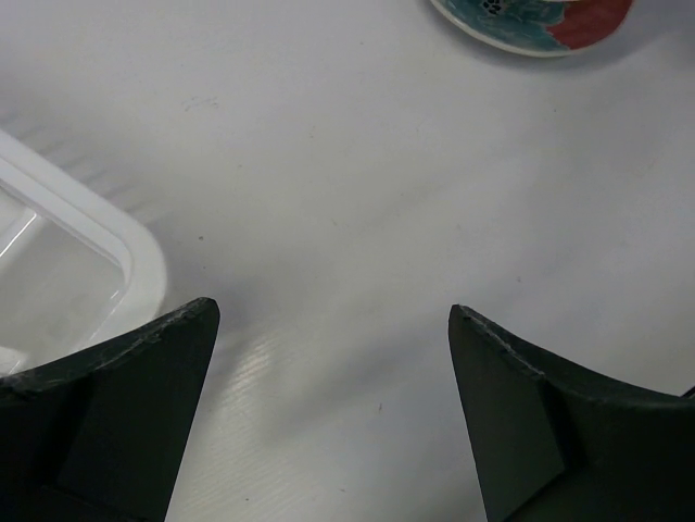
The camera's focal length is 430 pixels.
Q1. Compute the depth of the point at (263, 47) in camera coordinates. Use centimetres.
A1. ~35.9 cm

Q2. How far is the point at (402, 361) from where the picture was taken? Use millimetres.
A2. ~308 mm

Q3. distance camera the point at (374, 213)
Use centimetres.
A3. ~33.3 cm

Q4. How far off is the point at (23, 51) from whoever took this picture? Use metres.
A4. ~0.335 m

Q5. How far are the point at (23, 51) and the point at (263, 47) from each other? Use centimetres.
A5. ~18.8 cm

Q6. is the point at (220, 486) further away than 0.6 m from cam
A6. no

